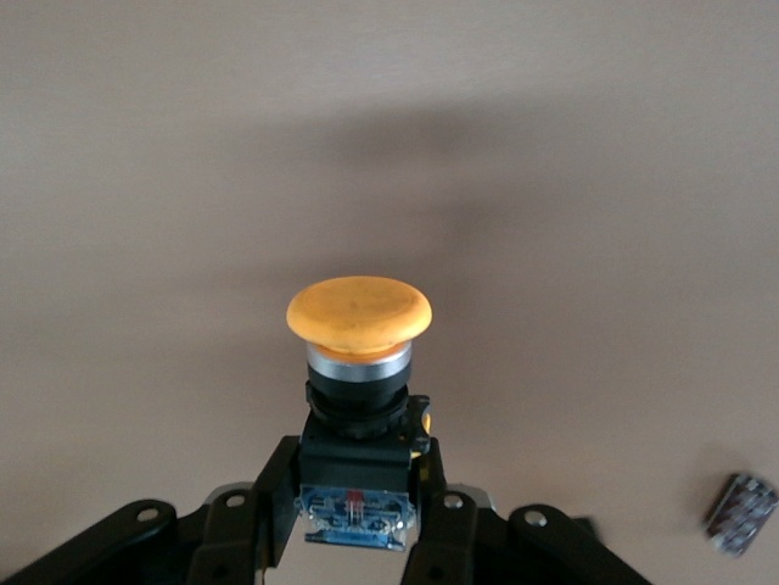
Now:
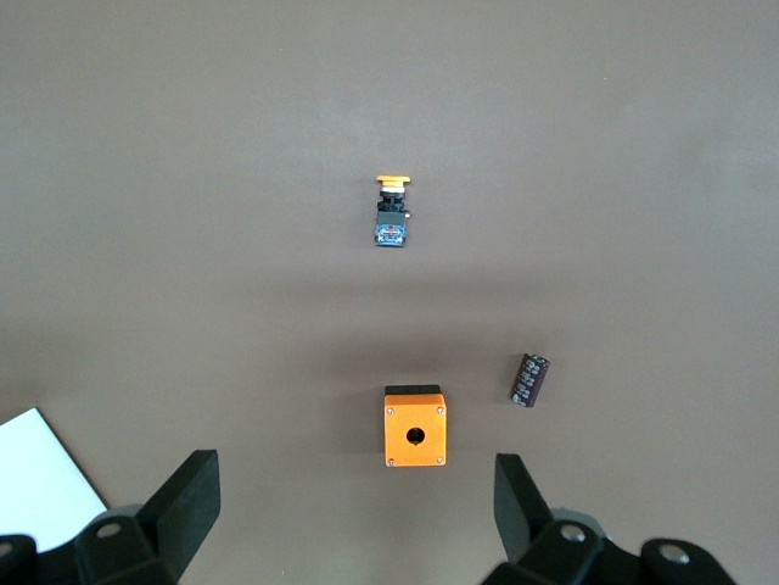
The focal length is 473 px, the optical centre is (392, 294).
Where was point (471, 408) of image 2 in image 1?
[637, 541]
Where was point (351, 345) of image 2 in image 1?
[458, 476]
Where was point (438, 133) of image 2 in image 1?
[611, 144]
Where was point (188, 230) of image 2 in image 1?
[188, 342]
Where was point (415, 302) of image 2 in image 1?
[559, 416]
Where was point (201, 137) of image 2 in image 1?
[180, 193]
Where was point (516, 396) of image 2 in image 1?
[720, 540]
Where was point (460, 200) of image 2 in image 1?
[644, 259]
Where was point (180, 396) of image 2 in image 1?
hidden
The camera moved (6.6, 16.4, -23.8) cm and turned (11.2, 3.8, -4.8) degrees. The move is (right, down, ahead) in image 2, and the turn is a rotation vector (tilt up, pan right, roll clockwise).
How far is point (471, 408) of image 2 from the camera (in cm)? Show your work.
In image 1: (637, 541)
Lens distortion: small
Without the rotation = (637, 541) rotated by (-11.2, -3.8, 4.8) degrees = (601, 684)
Shift in y = 684 − 408 = 276 px
Pixels from centre = 684 − 294 = 390 px
Depth = (focal length × move down − pixels from centre × move ahead) / shift = (473 × 16.4 − 390 × (-23.8)) / 276 = (7757.2 − (-9282)) / 276 = 17039.2 / 276 = 61.7 cm
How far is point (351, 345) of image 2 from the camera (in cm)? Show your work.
In image 1: (458, 476)
Lens distortion: small
Without the rotation = (458, 476) rotated by (-11.2, -3.8, 4.8) degrees = (410, 595)
Shift in y = 595 − 345 = 250 px
Pixels from centre = 595 − 294 = 301 px
Depth = (focal length × move down − pixels from centre × move ahead) / shift = (473 × 16.4 − 301 × (-23.8)) / 250 = (7757.2 − (-7163.8)) / 250 = 14921 / 250 = 59.7 cm
